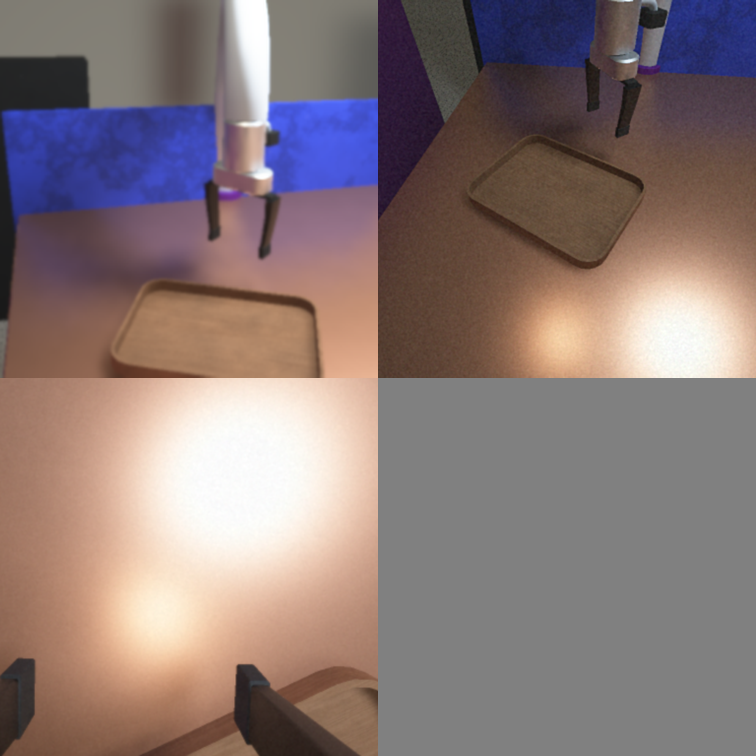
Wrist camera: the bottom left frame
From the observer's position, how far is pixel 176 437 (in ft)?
0.723

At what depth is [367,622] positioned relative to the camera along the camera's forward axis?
24.5 centimetres

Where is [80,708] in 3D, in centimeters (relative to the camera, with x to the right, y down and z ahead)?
(-6.9, 8.9, 22.2)

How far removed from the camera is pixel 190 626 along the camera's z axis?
0.229m

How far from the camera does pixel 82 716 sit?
0.223 meters

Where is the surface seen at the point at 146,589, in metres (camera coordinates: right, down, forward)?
(-0.028, 0.014, 0.223)

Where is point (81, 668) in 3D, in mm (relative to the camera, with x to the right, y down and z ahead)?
(-68, 63, 221)

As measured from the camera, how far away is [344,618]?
0.243 metres

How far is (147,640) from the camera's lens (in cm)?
22.6

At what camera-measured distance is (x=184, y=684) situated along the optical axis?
0.231 m

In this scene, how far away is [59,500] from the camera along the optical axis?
0.212 meters

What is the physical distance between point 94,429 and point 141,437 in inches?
1.14

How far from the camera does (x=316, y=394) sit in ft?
0.757
